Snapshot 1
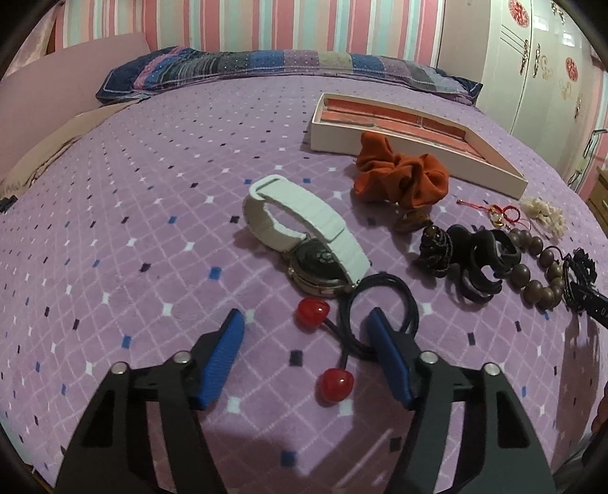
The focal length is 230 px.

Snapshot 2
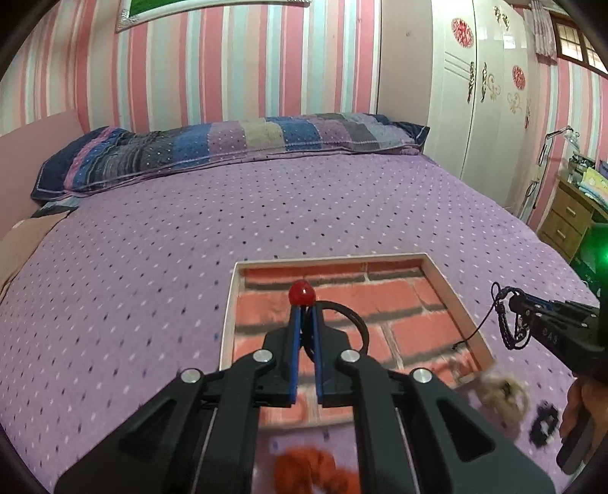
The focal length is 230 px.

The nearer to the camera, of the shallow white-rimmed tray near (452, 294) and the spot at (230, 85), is the shallow white-rimmed tray near (452, 294).
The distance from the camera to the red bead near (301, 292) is 12.3 cm.
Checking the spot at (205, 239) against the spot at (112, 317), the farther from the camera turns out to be the spot at (205, 239).
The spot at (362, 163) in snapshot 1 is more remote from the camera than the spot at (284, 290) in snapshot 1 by 6.4 cm.
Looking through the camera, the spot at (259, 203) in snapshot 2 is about 58.6 cm away.
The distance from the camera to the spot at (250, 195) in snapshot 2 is 62.3 cm.
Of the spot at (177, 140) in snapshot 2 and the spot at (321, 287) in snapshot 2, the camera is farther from the spot at (177, 140) in snapshot 2.
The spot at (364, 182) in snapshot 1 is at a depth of 17.3 cm.
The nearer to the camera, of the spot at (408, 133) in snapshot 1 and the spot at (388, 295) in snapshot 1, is the spot at (388, 295) in snapshot 1.
